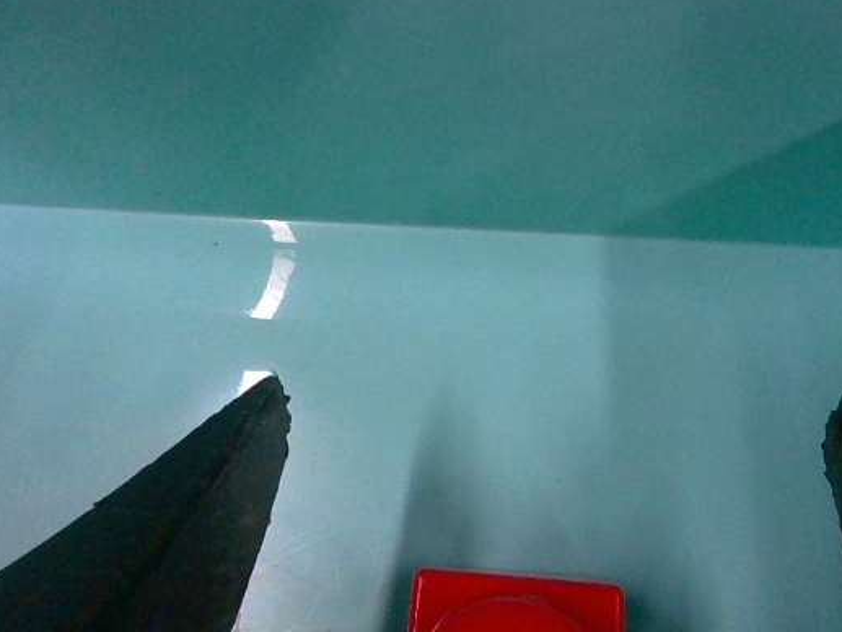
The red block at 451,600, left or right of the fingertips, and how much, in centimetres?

Left by 1.7 centimetres.

